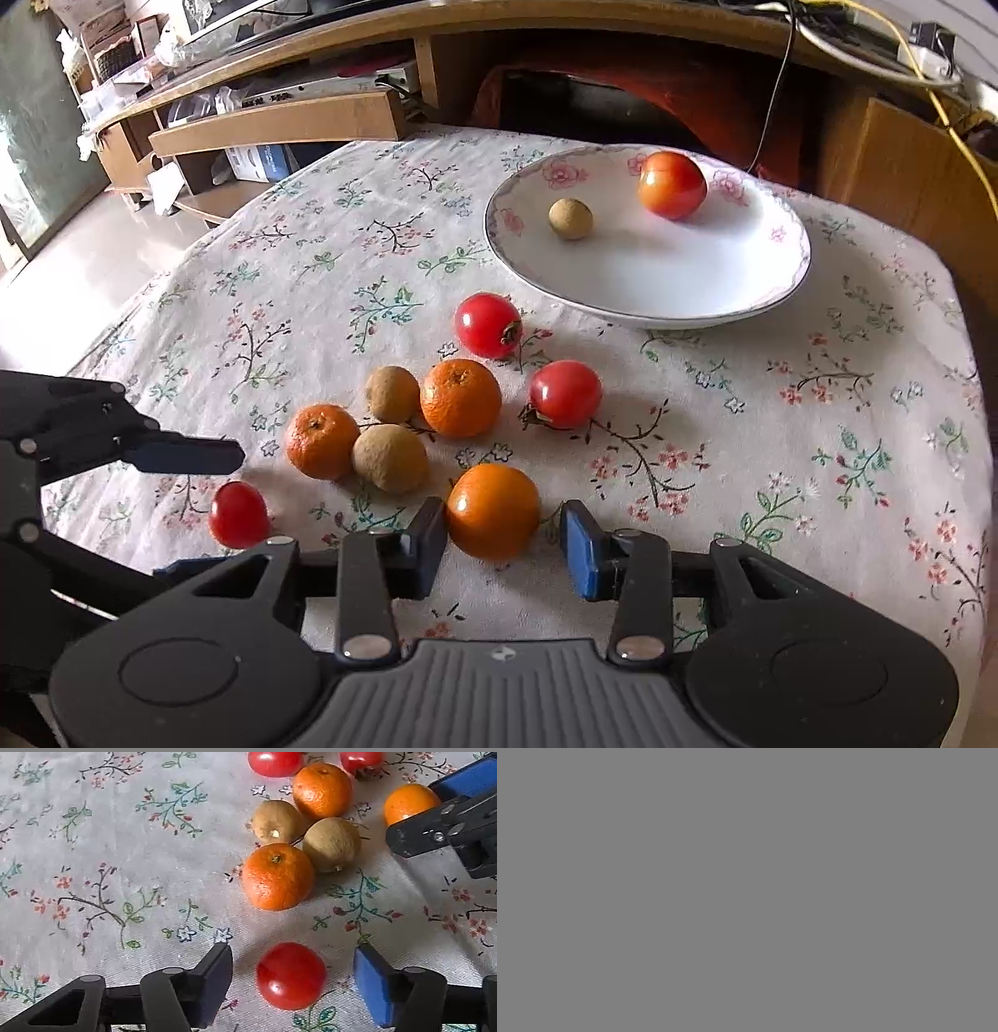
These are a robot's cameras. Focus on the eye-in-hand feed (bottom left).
Q: Confirm or deny: the tomato at <290, 975> is wider than 4 centimetres. (yes/no)
A: no
Q: Can you tell how far the tomato at <290, 975> is from the camera? Report lengths in cm. Round it. Reply in plain English.
A: Around 14 centimetres.
